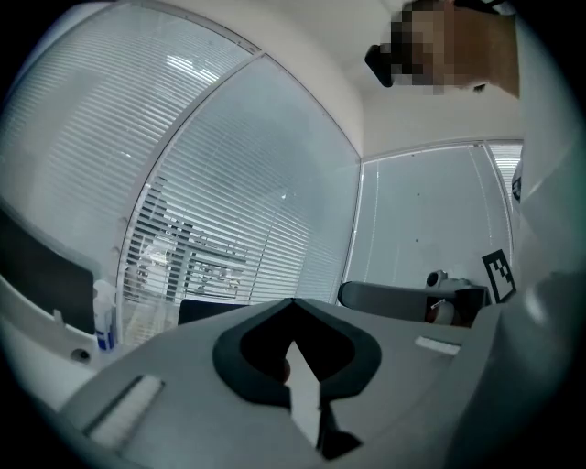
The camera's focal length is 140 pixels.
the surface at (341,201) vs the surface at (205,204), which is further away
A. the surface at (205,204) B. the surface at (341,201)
B.
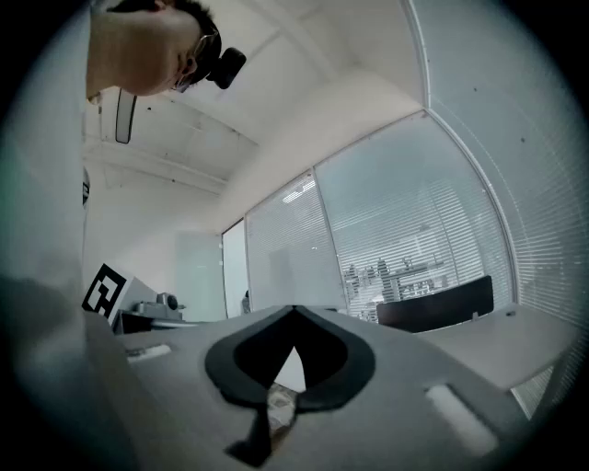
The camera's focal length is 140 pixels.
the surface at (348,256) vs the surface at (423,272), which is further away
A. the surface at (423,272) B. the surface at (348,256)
B.
